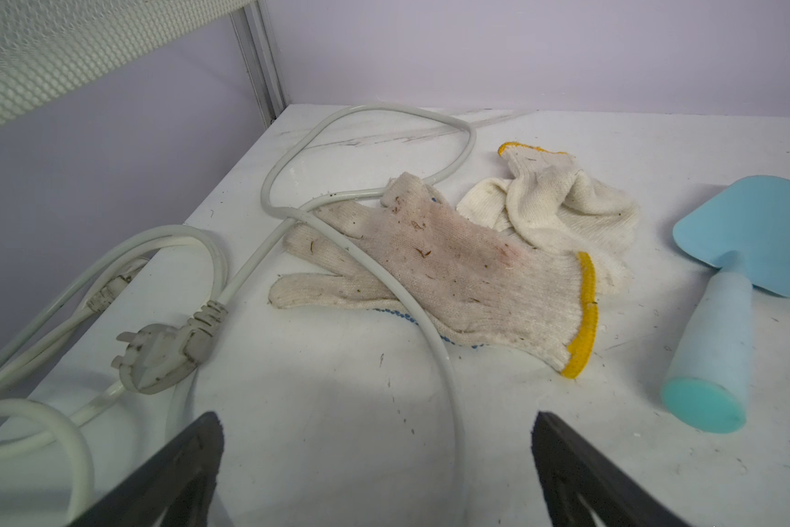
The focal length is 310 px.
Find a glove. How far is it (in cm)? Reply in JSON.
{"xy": [568, 214], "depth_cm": 23.2}
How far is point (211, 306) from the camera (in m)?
0.187
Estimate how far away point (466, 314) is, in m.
0.182
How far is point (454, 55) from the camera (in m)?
0.369
